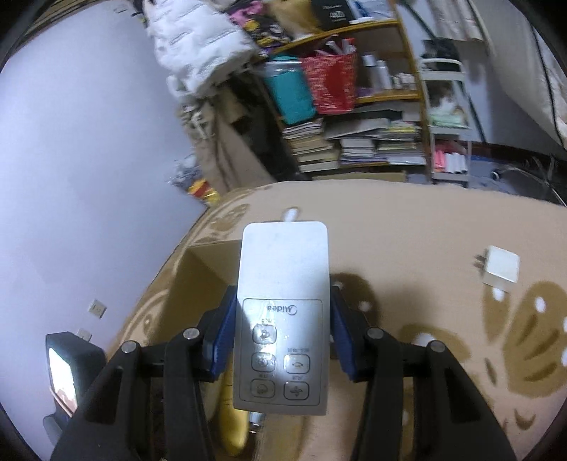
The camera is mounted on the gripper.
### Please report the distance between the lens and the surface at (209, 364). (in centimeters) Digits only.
6.6

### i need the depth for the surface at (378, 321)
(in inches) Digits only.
8.5

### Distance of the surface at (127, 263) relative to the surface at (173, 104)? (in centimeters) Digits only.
96.7

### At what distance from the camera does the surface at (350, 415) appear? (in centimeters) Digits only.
15.9

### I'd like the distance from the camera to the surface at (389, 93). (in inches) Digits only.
27.3

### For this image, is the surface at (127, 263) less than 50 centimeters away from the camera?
no

